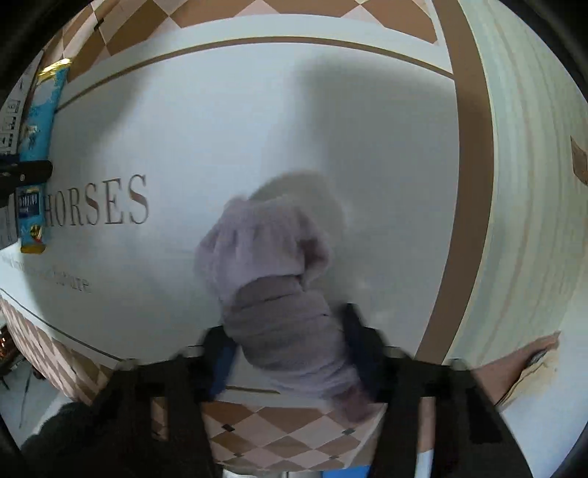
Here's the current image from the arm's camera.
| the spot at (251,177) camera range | 5 inches |
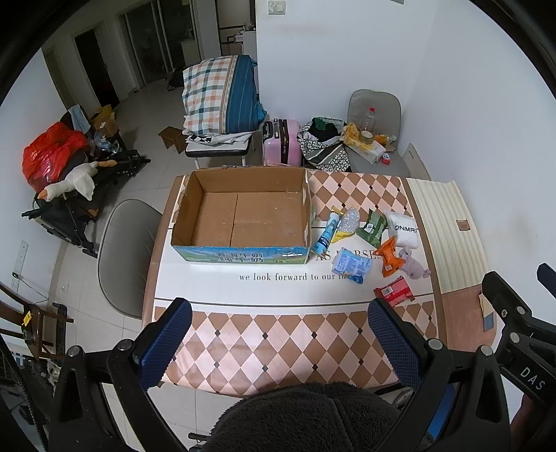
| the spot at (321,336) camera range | 20 inches |
